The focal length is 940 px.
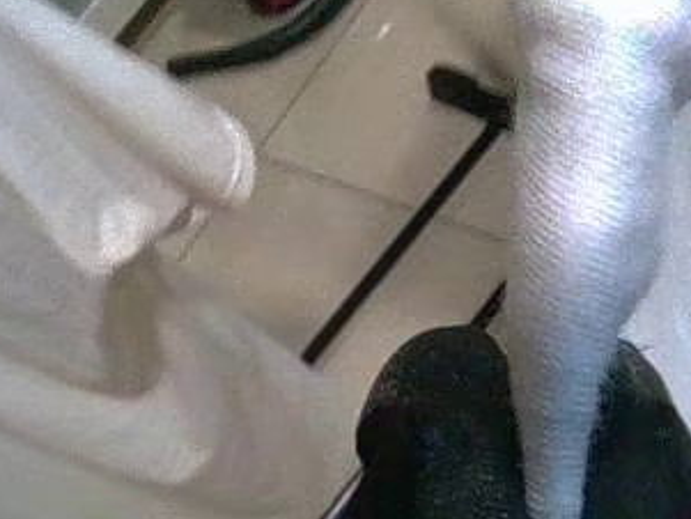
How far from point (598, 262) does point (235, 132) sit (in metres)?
0.46

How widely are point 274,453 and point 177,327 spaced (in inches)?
7.36

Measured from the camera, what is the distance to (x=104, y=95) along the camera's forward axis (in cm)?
45.2

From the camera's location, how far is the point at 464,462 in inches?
2.56

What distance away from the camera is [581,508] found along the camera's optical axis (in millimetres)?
65

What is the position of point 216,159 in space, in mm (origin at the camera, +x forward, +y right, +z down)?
(501, -66, -51)

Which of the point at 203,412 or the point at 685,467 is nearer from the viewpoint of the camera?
the point at 685,467

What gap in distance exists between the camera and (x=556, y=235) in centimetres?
6.4

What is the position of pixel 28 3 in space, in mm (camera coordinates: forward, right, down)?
(417, -134, -108)

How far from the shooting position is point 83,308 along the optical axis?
551 millimetres

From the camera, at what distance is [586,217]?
0.06m

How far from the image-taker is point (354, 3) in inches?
51.82

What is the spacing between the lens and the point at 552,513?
6.6 cm

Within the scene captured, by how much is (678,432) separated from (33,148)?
1.385 ft

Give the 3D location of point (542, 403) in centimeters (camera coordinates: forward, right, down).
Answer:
(6.7, 1.4, 1.1)

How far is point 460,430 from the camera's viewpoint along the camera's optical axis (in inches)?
2.65

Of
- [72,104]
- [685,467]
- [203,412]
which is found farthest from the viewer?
[203,412]

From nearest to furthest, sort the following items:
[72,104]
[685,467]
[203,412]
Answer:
[685,467] < [72,104] < [203,412]

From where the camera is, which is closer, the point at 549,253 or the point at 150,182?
the point at 549,253

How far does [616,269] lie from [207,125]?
1.472 ft

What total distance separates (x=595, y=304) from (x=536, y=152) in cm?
1.2
